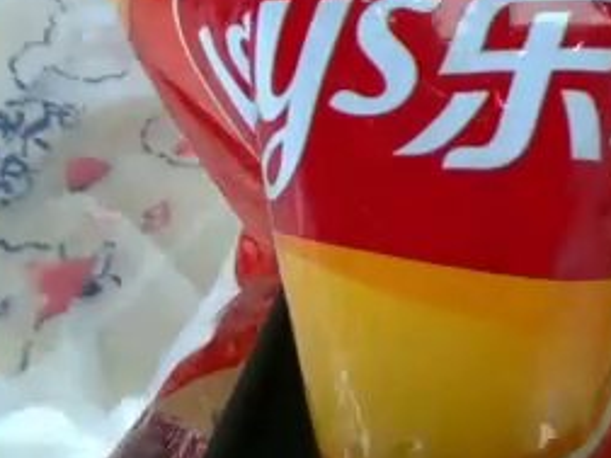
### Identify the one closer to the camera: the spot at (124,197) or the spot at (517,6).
The spot at (517,6) is closest.

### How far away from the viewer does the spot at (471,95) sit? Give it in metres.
0.06 metres from the camera.

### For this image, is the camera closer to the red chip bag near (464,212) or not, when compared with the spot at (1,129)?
Yes.

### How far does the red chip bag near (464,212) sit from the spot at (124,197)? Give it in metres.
Around 0.38 metres, point to point.

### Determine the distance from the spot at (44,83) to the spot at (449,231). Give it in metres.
approx 0.40 metres

